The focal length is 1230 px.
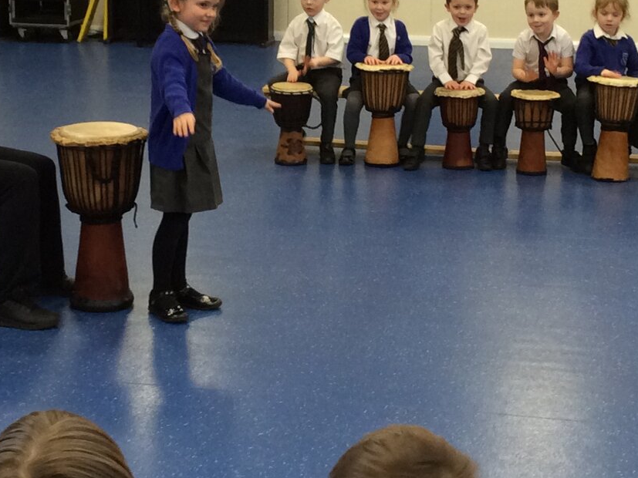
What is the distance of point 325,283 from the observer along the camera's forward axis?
4.63 m

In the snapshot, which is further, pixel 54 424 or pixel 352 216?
pixel 352 216

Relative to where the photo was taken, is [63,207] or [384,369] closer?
[384,369]

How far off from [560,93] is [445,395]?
3267mm

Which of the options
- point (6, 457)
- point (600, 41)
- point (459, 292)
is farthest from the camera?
point (600, 41)

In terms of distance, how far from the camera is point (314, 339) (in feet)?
13.4

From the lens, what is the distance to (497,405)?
3.62 meters

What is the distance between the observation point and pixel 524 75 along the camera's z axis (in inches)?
260

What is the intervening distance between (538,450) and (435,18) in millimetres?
8125

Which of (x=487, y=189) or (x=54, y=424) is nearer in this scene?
(x=54, y=424)

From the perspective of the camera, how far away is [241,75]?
29.6 ft

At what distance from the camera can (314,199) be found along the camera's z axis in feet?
19.1

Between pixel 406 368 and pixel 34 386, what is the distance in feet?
3.68

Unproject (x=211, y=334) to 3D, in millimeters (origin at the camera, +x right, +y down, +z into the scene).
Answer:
(-356, 314, 4111)

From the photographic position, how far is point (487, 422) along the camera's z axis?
3.51m

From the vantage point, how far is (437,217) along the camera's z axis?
558 centimetres

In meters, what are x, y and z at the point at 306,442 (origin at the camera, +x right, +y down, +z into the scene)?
(-0.03, 0.54, 3.35)

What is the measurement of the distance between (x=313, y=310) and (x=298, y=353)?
1.32ft

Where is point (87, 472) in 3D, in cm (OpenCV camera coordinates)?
(-23, 23, 126)

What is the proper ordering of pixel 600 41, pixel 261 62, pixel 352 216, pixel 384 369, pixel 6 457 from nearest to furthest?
pixel 6 457, pixel 384 369, pixel 352 216, pixel 600 41, pixel 261 62

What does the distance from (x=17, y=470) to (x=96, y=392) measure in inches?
95.1

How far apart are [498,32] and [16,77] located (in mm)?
4412

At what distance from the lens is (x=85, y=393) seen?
143 inches
